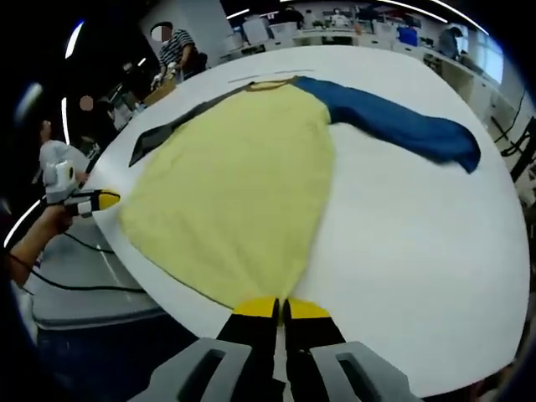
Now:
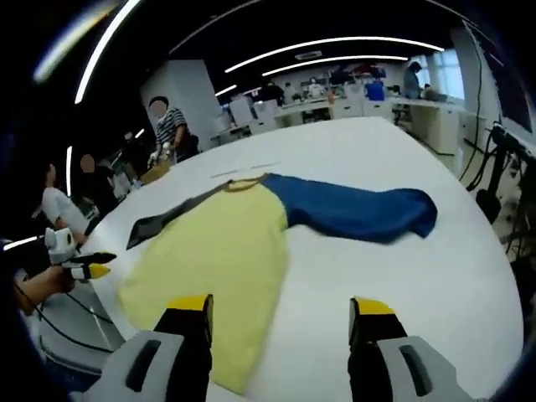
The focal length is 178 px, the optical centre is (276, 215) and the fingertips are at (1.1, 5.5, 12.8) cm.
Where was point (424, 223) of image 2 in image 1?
[469, 159]
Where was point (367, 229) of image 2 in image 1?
[419, 144]
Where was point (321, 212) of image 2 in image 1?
[367, 115]
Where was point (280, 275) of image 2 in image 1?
[328, 169]
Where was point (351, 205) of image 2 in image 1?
[399, 118]
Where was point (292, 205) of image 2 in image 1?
[334, 104]
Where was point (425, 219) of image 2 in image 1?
[470, 155]
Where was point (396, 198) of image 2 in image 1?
[445, 126]
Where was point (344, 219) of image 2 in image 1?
[394, 128]
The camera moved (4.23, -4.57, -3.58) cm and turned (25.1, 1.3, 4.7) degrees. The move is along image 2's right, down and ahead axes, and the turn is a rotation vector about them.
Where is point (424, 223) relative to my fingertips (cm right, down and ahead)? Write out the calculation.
In image 1: (469, 159)
Lens distortion: too large to triangulate
Estimated depth: about 18.6 cm
Right of the camera: about 20.7 cm
Down from the camera: about 1.1 cm
Offset = (right, down, depth) - fingertips = (20.7, 1.1, 18.6) - (1.1, 5.5, 12.8) = (19.6, -4.4, 5.8) cm
Between the fingers? no
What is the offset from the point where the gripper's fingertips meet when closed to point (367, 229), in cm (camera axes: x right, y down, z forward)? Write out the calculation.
In image 1: (419, 144)
Lens distortion: too large to triangulate
Estimated depth: about 21.4 cm
Right of the camera: about 12.0 cm
Down from the camera: about 1.9 cm
Offset = (right, down, depth) - fingertips = (12.0, 1.9, 21.4) - (1.1, 5.5, 12.8) = (10.9, -3.6, 8.6) cm
Between the fingers? no
